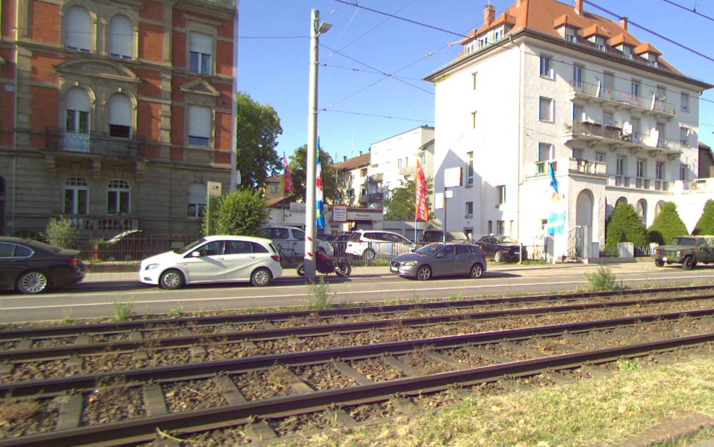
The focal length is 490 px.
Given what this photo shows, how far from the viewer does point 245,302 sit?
37.3 feet

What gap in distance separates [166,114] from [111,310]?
17.5 metres

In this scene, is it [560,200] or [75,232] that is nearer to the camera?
[75,232]

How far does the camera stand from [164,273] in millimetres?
15655

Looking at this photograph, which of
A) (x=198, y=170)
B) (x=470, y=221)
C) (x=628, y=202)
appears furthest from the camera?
(x=470, y=221)

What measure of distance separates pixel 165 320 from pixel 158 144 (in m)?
19.4

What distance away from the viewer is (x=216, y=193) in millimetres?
21800

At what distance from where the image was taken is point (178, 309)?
9416 millimetres

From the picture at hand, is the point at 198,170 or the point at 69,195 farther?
the point at 198,170

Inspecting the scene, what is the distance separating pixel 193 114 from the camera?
26617mm

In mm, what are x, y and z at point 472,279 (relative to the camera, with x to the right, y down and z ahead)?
(4285, 1962, 17817)

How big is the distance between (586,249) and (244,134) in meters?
37.1

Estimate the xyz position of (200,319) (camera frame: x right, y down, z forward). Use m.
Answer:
(-2.54, 1.51, 8.34)

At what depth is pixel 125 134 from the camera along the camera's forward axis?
1173 inches

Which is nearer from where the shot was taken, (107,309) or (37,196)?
(107,309)

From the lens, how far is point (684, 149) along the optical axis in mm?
44929

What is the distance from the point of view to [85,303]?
37.0ft

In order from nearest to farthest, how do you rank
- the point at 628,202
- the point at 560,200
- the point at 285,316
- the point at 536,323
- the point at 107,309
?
the point at 536,323
the point at 285,316
the point at 107,309
the point at 560,200
the point at 628,202

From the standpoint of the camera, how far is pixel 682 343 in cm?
660

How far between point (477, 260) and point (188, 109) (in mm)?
16615

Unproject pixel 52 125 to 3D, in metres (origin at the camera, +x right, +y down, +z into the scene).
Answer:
(-13.50, -4.21, 23.55)

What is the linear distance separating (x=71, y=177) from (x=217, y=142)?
8.53 m

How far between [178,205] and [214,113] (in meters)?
4.96
